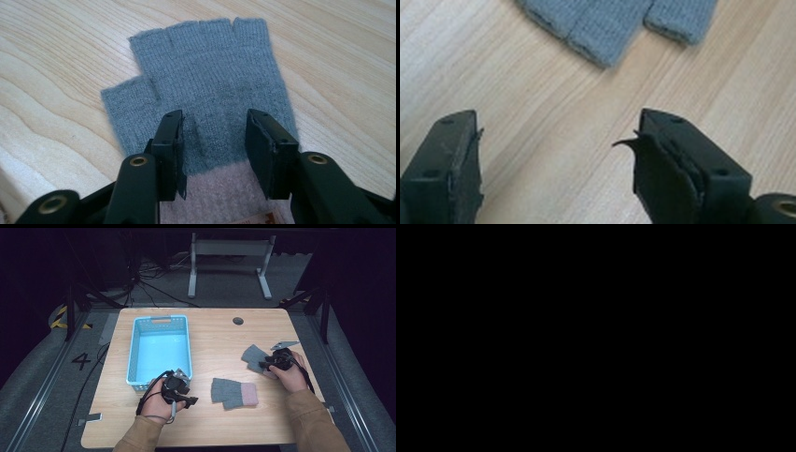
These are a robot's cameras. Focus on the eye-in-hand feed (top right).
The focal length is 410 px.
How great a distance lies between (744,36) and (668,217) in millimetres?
162

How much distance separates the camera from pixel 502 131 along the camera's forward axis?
0.161 m

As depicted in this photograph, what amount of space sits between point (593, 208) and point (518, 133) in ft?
0.141

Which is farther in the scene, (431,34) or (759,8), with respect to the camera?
(759,8)

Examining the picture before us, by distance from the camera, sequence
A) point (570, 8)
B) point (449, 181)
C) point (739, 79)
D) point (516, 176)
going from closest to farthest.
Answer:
point (449, 181)
point (516, 176)
point (570, 8)
point (739, 79)

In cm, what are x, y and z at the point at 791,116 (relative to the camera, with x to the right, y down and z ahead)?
(9.4, 0.3, 21.9)

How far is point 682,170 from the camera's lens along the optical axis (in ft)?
0.280

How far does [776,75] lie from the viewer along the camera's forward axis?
0.742 ft

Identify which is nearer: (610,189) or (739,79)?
(610,189)

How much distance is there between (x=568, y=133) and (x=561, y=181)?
0.070 ft

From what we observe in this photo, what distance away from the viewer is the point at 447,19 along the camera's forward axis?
6.73 inches

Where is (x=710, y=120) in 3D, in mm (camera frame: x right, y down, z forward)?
(52, 5, 201)

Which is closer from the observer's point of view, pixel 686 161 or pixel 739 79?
pixel 686 161

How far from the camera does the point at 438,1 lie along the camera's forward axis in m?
0.173

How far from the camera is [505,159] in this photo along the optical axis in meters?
0.157

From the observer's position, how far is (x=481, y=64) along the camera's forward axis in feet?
0.554

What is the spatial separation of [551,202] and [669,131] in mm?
77

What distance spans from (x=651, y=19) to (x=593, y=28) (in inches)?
1.28

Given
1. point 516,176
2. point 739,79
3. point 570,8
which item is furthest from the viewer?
point 739,79

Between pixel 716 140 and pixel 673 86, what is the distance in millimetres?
32

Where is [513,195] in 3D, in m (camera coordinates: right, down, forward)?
(-0.033, 0.032, 0.153)

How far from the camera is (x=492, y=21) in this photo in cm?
17.9

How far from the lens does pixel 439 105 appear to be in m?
0.156
